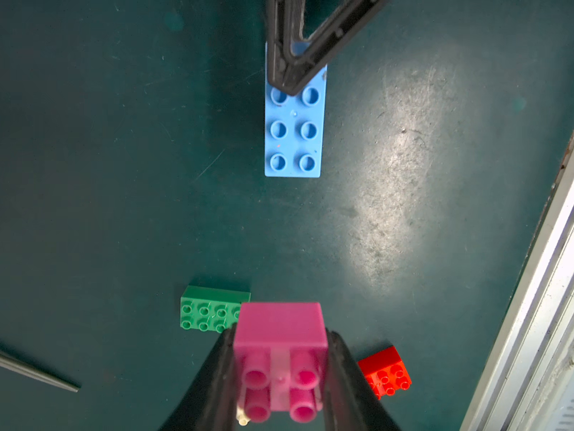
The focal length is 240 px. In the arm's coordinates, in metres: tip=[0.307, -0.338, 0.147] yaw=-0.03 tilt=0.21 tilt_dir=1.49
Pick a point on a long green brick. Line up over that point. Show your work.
Long green brick: pixel (209, 311)
Spot straight below the gripper: (283, 346)
Error right in the image ~ -0.068 m
Error up in the image ~ -0.070 m, ignoring height (the point only appears above the landing spot because of the viewpoint)
Image right, in the arm's axes = (cos(yaw), sin(yaw)) = (cos(-0.03), sin(-0.03)) = (1.000, -0.030)
Image up, in the arm's axes = (-sin(yaw), cos(yaw)) = (0.030, 1.000)
Move = error right * image right + error up * image up = -0.068 * (1.000, -0.030) + (-0.070) * (0.030, 1.000) = (-0.070, -0.068) m
Goal = tip + move = (0.307, -0.338) + (-0.070, -0.068) = (0.237, -0.406) m
Distance to move = sqrt((-0.070)**2 + (-0.068)**2) = 0.098 m
Lined up before moving (within 0.02 m)? 0.098 >= 0.02, so no
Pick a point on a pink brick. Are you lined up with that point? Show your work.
Pink brick: pixel (279, 324)
Spot straight below the gripper: (283, 346)
Error right in the image ~ -0.001 m
Error up in the image ~ 0.014 m
Image right, in the arm's axes = (cos(yaw), sin(yaw)) = (cos(-0.03), sin(-0.03)) = (1.000, -0.030)
Image up, in the arm's axes = (-sin(yaw), cos(yaw)) = (0.030, 1.000)
Move = error right * image right + error up * image up = -0.001 * (1.000, -0.030) + 0.014 * (0.030, 1.000) = (-0.001, 0.014) m
Goal = tip + move = (0.307, -0.338) + (-0.001, 0.014) = (0.306, -0.324) m
Distance to move = sqrt((-0.001)**2 + 0.014**2) = 0.014 m
Lined up (within 0.02 m)? 0.014 < 0.02, so yes
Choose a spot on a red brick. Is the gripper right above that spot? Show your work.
Red brick: pixel (385, 371)
Spot straight below the gripper: (283, 346)
Error right in the image ~ 0.107 m
Error up in the image ~ -0.143 m
Image right, in the arm's axes = (cos(yaw), sin(yaw)) = (cos(-0.03), sin(-0.03)) = (1.000, -0.030)
Image up, in the arm's axes = (-sin(yaw), cos(yaw)) = (0.030, 1.000)
Move = error right * image right + error up * image up = 0.107 * (1.000, -0.030) + (-0.143) * (0.030, 1.000) = (0.103, -0.146) m
Goal = tip + move = (0.307, -0.338) + (0.103, -0.146) = (0.410, -0.484) m
Distance to move = sqrt(0.103**2 + (-0.146)**2) = 0.179 m
Lined up (within 0.02 m)? 0.179 >= 0.02, so no
